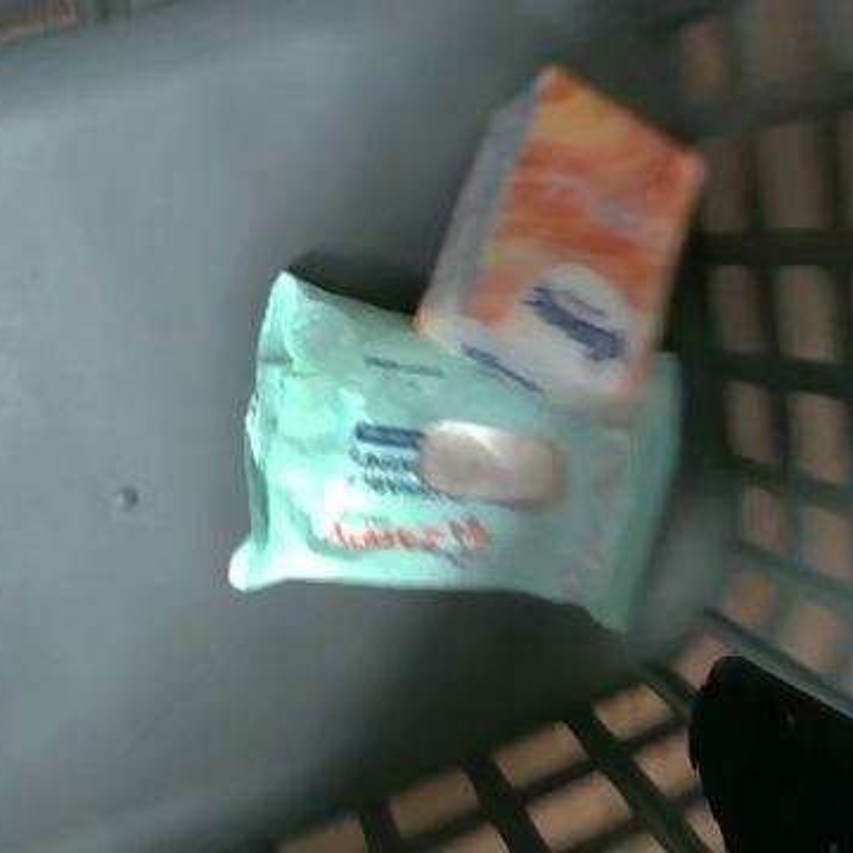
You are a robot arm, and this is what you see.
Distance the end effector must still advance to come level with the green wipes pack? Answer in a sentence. The gripper's remaining advance to be level with the green wipes pack is 10.6cm.
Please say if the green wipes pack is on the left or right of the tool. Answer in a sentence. In the photo, the green wipes pack is found to the right of the gripper.
